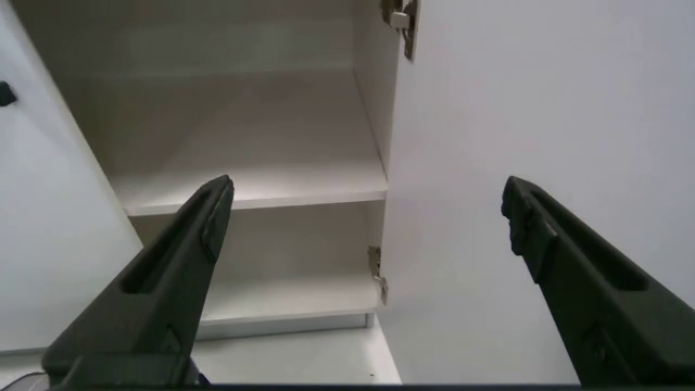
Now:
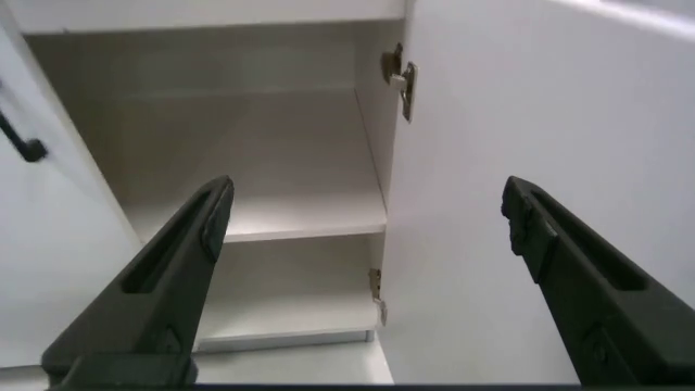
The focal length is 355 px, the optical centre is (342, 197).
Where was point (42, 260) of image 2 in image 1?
[19, 228]
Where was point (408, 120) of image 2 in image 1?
[411, 59]
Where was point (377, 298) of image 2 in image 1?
[377, 275]
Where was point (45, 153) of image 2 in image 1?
[14, 100]
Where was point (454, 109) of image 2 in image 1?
[462, 24]
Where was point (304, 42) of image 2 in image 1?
[300, 17]
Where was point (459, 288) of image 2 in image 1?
[470, 233]
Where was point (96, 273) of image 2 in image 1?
[77, 243]
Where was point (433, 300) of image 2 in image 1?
[439, 257]
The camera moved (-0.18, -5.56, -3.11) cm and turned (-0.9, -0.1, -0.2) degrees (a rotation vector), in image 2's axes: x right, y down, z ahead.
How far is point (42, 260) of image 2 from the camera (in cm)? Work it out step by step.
In image 1: (19, 228)
Lens distortion: small
Corrected for the turn = (19, 228) rotated by (0.9, 0.1, 0.2) degrees = (20, 221)
Disparity in y = 221 - 260 = -39 px
Pixels from centre = 221 - 197 = 24 px
Depth = (focal length * move down - pixels from centre * move ahead) / disparity = (355 * (-5.56) - 24 * (-3.11)) / (-39) = (-1973.8 - (-74.64)) / (-39) = -1899.16 / (-39) = 48.7 cm
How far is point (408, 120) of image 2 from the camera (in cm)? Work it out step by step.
In image 1: (411, 59)
Lens distortion: small
Corrected for the turn = (411, 59) rotated by (0.9, 0.1, 0.2) degrees = (413, 53)
Disparity in y = 53 - 120 = -67 px
Pixels from centre = 53 - 197 = -144 px
Depth = (focal length * move down - pixels from centre * move ahead) / disparity = (355 * (-5.56) - (-144) * (-3.11)) / (-67) = (-1973.8 - 447.84) / (-67) = -2421.64 / (-67) = 36.1 cm
